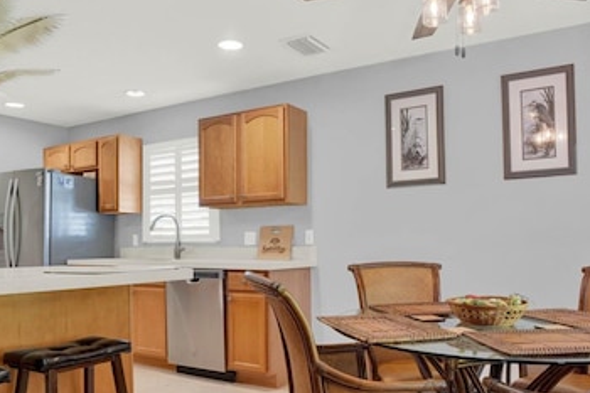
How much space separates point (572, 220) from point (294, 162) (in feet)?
6.75

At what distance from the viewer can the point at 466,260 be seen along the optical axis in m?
3.75

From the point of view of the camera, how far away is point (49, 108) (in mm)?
5433

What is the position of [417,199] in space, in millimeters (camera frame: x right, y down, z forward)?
(912, 33, 3991)

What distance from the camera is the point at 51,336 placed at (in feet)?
7.70

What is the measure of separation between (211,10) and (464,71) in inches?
70.9

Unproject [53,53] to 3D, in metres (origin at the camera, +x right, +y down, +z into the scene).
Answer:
(-1.72, -1.01, 3.95)

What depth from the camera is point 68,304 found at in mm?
2430

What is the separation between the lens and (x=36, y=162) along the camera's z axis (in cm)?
592

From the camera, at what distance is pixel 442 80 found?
13.0 feet

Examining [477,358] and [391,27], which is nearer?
[477,358]

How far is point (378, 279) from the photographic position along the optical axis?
291 cm

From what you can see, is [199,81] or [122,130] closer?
[199,81]

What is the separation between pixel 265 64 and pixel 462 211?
6.10 ft

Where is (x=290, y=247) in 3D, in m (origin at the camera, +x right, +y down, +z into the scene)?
(-0.03, 0.44, 4.53)

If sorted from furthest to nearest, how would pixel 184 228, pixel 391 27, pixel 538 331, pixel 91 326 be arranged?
pixel 184 228, pixel 391 27, pixel 91 326, pixel 538 331

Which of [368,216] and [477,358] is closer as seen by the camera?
[477,358]

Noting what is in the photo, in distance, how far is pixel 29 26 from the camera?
1952 millimetres

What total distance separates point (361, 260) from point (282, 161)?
1.01m

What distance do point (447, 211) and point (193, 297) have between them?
81.5 inches

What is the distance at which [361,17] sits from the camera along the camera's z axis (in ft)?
11.1

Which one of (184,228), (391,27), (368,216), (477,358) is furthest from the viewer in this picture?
(184,228)

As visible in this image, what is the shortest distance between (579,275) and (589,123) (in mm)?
964
